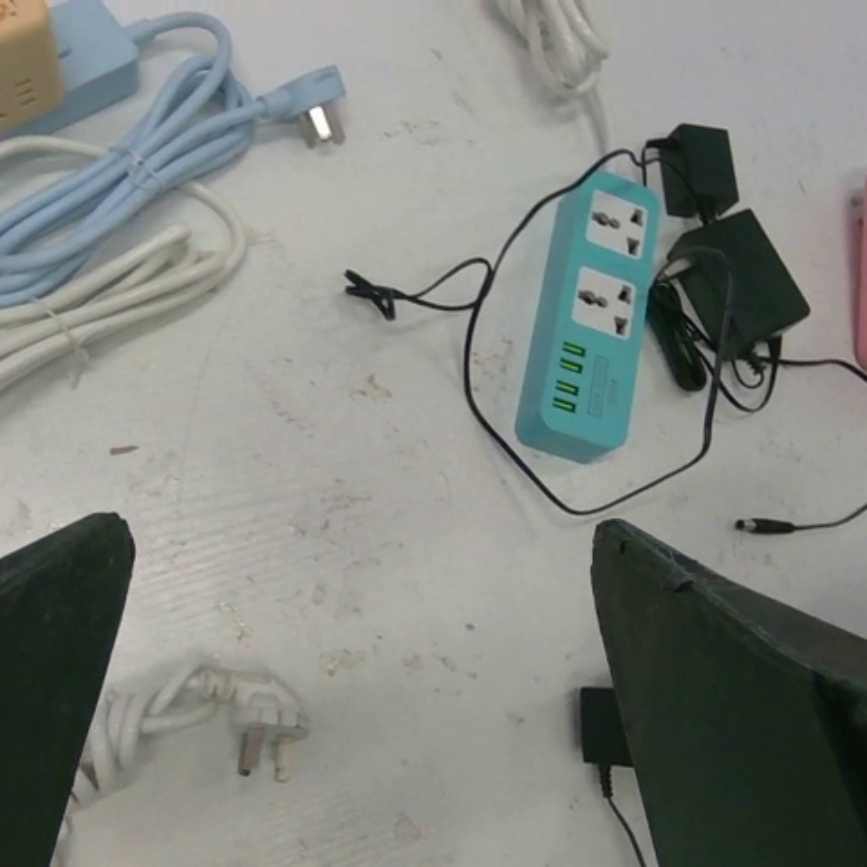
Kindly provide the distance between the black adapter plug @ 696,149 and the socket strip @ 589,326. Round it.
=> 15 cm
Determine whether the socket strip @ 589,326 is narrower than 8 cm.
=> yes
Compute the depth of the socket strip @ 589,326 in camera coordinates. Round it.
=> 41 cm
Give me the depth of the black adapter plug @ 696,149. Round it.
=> 46 cm
